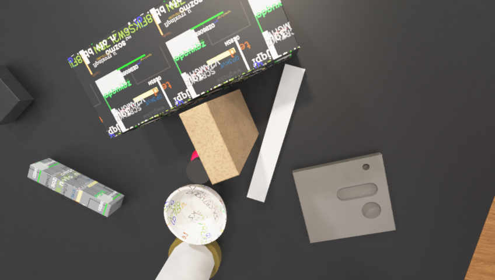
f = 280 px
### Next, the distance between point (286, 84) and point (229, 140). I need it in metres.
0.16

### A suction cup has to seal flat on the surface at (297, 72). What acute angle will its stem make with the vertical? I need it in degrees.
0

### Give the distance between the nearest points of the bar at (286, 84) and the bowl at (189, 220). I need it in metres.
0.04

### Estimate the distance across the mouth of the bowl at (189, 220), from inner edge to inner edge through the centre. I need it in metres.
0.09

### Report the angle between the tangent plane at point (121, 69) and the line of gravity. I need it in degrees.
90

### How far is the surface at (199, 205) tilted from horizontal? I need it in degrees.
0

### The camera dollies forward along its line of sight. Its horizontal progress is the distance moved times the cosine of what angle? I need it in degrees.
74

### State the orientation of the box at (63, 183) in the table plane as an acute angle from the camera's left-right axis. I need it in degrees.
25

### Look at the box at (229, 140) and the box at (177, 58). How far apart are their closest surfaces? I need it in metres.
0.01

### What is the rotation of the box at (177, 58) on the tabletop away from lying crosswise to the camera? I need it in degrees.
25

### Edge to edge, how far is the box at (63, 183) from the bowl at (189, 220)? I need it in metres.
0.10

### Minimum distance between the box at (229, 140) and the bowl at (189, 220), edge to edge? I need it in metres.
0.08

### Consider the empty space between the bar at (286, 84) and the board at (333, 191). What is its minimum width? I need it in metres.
0.03

